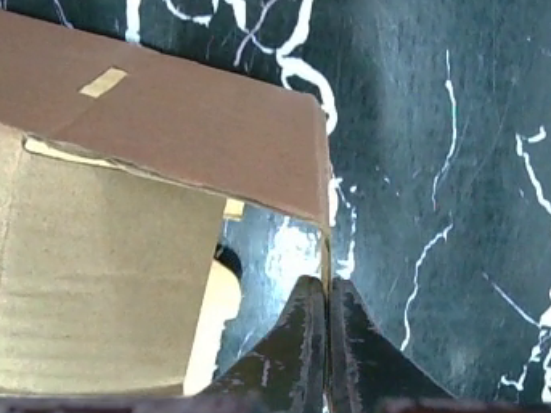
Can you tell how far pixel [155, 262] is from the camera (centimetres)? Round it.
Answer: 13
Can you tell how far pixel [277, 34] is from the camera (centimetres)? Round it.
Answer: 20
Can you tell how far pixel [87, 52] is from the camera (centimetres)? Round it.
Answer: 18
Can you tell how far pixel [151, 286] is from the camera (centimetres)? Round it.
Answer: 13
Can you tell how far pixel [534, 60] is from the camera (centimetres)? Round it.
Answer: 20
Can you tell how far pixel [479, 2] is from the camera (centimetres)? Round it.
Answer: 20
